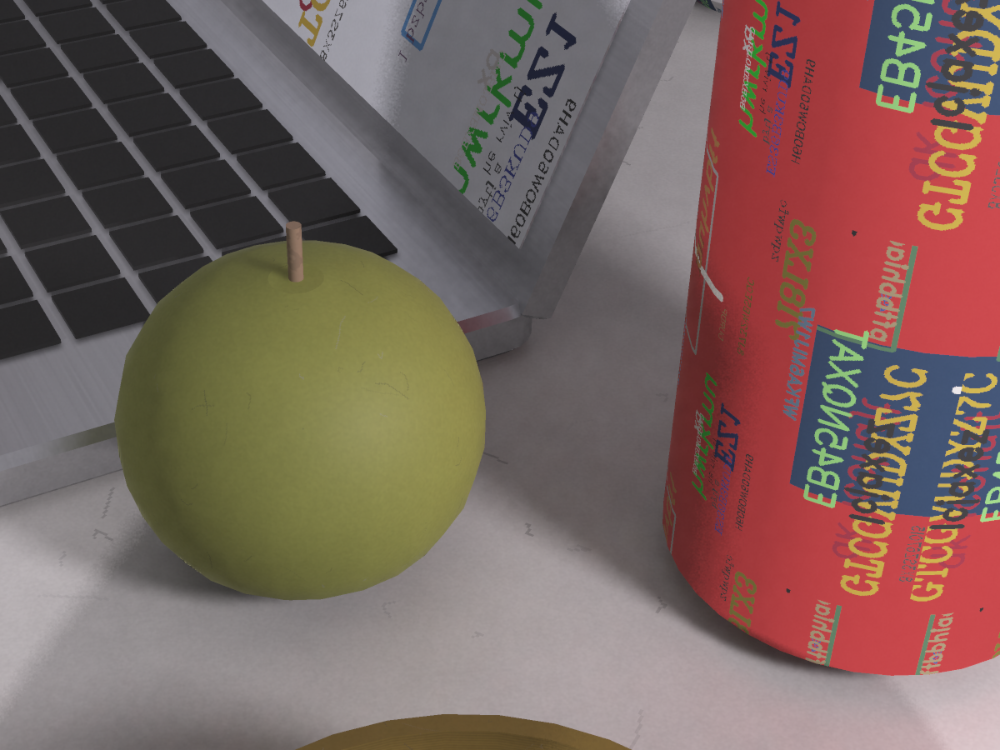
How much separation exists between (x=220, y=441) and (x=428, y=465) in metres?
0.034

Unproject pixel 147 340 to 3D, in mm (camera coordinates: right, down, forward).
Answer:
(-58, -6, 278)

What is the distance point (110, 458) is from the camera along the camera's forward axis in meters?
0.322

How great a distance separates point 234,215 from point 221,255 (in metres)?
0.015

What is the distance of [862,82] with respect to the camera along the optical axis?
224 millimetres

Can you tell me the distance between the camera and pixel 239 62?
44.3 centimetres

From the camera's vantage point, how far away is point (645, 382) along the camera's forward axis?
0.356 m

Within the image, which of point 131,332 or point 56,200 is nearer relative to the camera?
point 131,332

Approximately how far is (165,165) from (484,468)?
0.121 meters

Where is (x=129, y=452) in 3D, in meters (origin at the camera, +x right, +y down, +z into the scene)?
(-0.061, 0.013, 0.278)

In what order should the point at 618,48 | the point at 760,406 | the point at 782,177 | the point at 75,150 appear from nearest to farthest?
the point at 782,177
the point at 760,406
the point at 618,48
the point at 75,150

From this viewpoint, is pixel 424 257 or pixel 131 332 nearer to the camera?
pixel 131 332

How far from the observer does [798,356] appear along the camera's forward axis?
25.3 centimetres

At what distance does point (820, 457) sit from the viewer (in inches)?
10.24

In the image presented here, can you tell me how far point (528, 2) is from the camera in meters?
0.362

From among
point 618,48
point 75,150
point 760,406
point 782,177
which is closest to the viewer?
point 782,177

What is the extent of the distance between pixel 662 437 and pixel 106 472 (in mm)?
110

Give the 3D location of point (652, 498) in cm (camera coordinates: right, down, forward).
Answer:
(3.0, 2.4, 32.6)

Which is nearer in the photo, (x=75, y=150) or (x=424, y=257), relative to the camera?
(x=424, y=257)

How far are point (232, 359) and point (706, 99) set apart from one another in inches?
9.07

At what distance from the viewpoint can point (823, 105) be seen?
23.0cm

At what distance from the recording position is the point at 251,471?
0.264 metres
